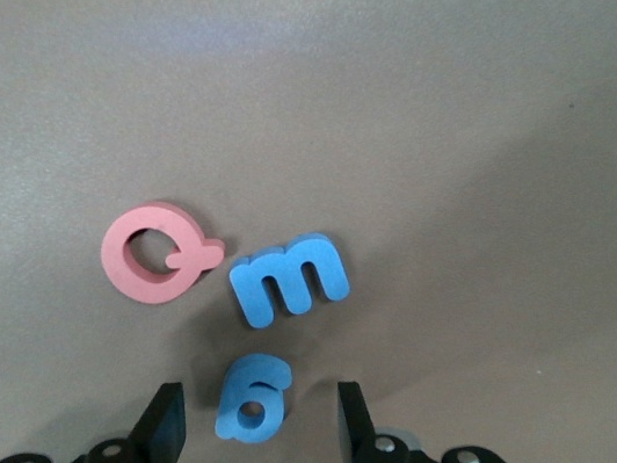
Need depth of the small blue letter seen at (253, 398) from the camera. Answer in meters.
About 0.159 m
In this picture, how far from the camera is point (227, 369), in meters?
About 0.164 m
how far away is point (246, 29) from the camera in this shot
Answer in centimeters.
About 13.7 cm
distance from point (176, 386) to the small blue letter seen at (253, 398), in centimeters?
About 2.8 cm
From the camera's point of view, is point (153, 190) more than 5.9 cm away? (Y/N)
Y
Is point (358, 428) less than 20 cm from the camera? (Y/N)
Y
